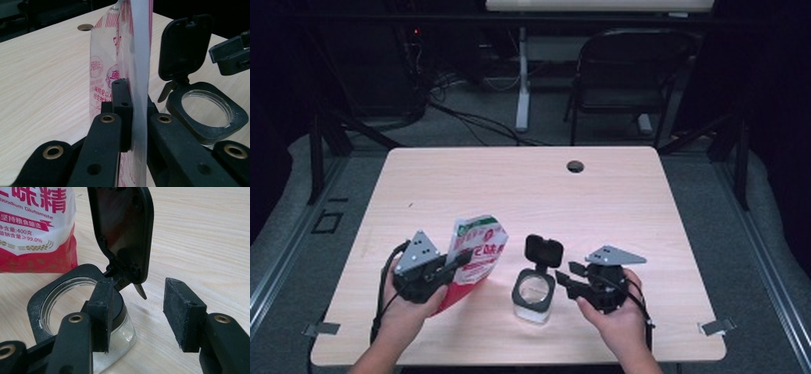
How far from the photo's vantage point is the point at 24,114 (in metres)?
0.278

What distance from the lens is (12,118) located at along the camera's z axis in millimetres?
271

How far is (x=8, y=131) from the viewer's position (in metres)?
0.253

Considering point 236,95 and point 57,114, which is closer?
point 57,114

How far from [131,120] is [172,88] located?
17.4cm

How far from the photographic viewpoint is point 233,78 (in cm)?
37.9

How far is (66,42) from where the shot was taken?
445 mm

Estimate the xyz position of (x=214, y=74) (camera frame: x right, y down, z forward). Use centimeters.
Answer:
(19.6, -4.2, 38.3)

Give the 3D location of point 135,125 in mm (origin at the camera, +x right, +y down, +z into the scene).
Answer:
(5, 15, 81)

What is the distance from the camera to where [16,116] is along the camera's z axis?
0.898ft

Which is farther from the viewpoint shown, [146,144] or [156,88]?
[156,88]

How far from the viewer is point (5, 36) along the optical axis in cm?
153.0

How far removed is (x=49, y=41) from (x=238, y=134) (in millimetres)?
464

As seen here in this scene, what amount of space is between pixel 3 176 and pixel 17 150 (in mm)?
37

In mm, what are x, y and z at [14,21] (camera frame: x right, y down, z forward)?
(-1064, -696, 1559)

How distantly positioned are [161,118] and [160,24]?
1.755ft

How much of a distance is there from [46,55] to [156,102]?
0.285 metres

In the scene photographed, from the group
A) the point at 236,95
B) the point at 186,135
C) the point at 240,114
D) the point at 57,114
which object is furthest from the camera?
the point at 236,95

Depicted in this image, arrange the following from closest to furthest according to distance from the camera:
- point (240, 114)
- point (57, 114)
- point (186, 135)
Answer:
point (186, 135)
point (240, 114)
point (57, 114)

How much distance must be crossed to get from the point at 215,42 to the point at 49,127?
1.551 feet

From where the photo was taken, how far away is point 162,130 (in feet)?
0.225

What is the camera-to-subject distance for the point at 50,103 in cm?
29.8

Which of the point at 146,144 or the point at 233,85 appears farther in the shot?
the point at 233,85
